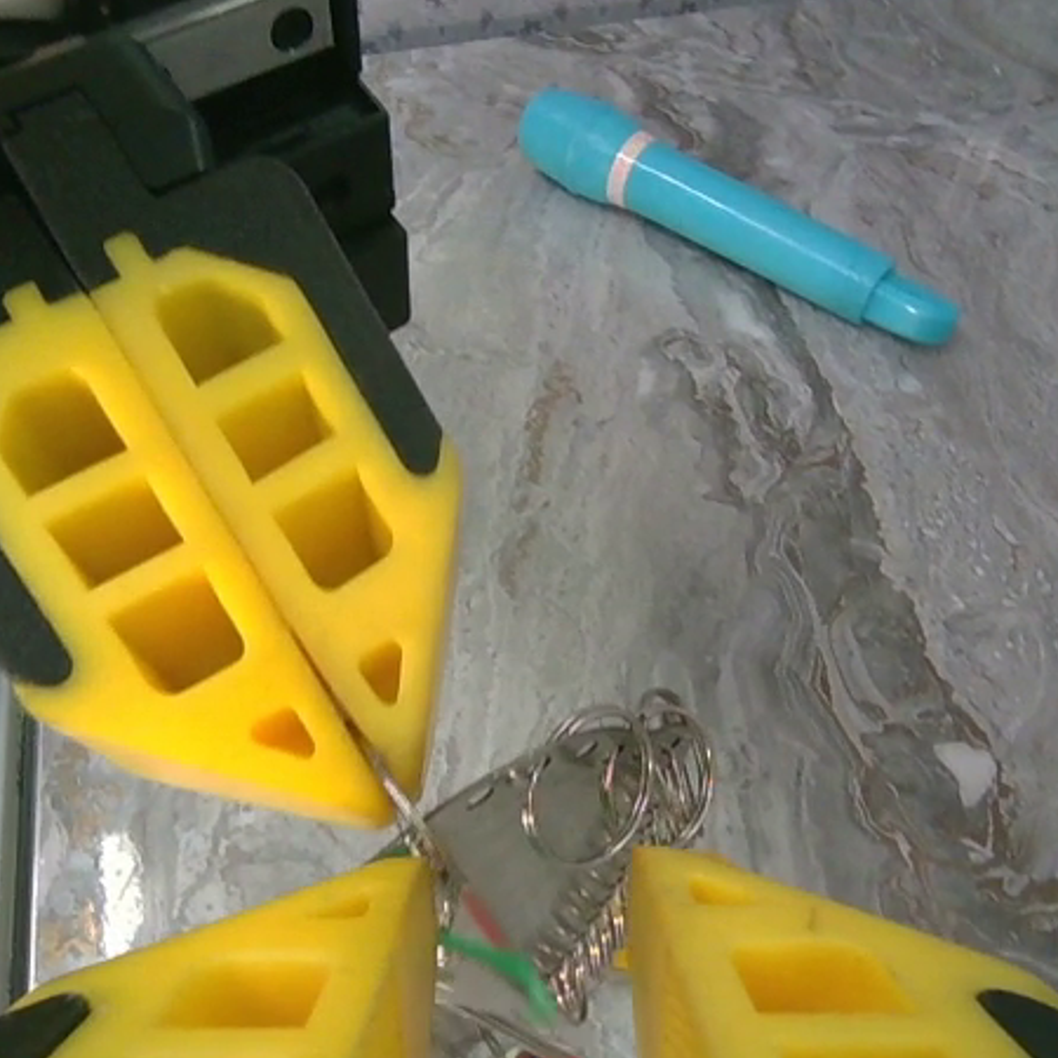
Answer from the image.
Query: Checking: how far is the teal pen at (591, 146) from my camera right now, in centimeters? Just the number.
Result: 44.9
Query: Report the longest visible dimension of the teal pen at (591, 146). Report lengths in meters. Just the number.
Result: 0.232
